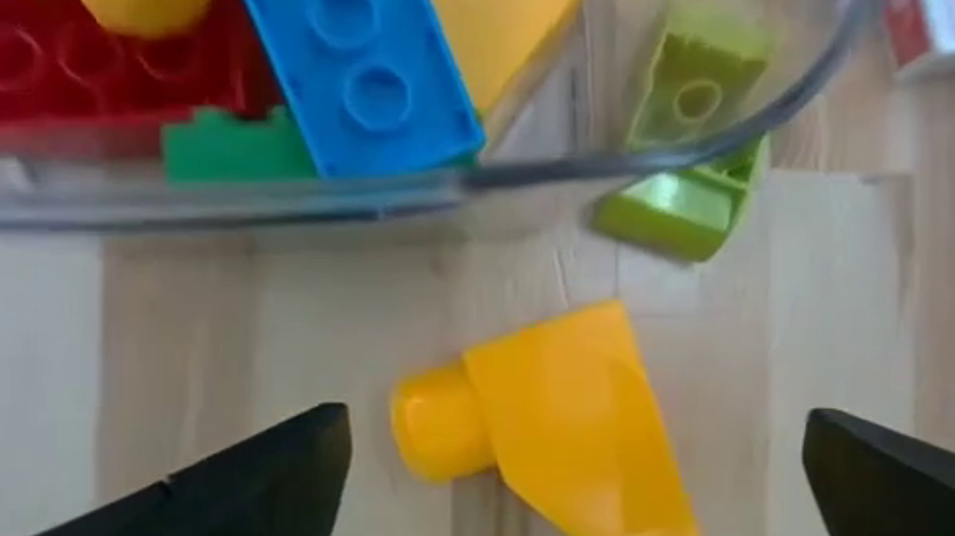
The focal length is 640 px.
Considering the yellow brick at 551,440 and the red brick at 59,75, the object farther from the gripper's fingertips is the red brick.
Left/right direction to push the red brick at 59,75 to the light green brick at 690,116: right.
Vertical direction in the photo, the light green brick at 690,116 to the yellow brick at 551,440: down.
